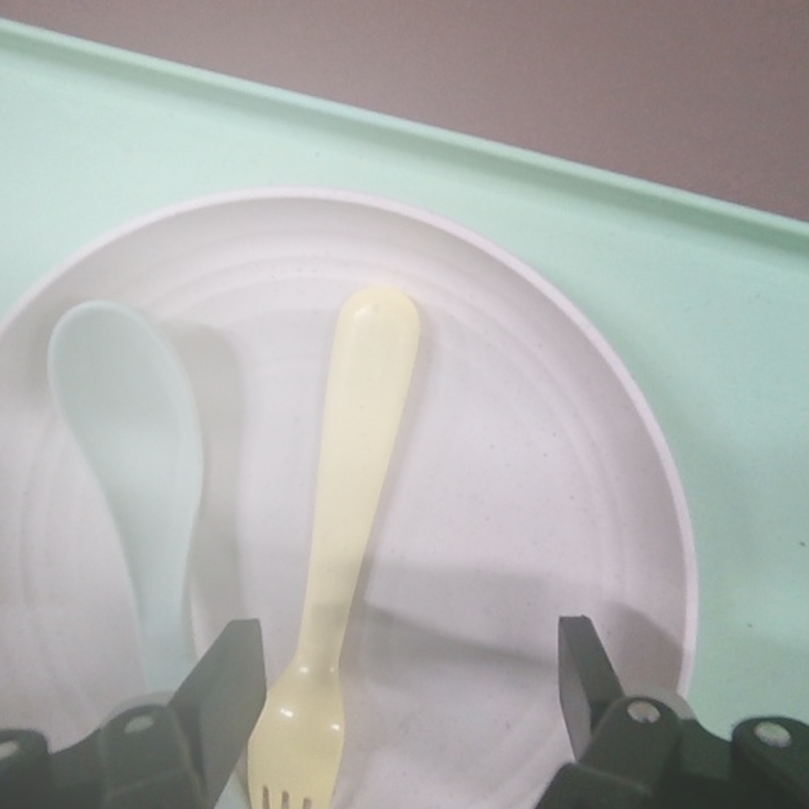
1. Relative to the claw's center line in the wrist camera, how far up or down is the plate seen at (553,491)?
Up 0.037 m
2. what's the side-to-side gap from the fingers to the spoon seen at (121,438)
Left 0.077 m
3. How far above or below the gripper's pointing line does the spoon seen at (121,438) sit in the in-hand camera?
Up 0.050 m
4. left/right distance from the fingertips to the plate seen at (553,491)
Right 0.037 m
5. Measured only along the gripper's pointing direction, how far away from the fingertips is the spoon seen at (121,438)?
Approximately 0.015 m
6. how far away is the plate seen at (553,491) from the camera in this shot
Approximately 0.171 m
